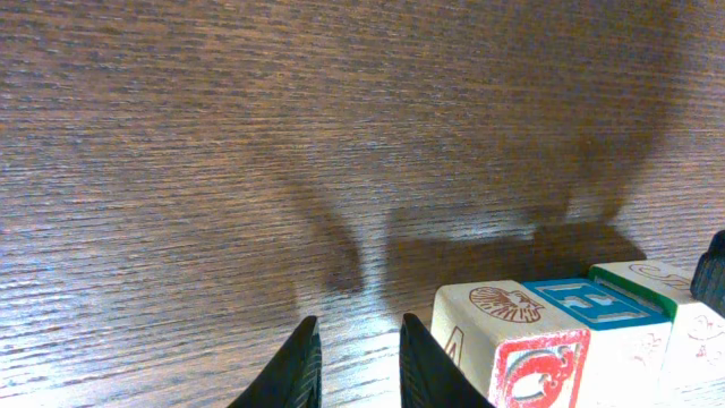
### For a viewer looking at a mirror reflection of this photo, which item sits on the left-hand side, the butterfly block at (653, 282) or the numbered block at (514, 343)?
The butterfly block.

### If you ran np.fliplr on the photo, which side would the numbered block at (514, 343) appear on, left or right?
Left.

### Is a small leftward camera yaw a good way to centre the blue-topped block at (593, 304)?
No.

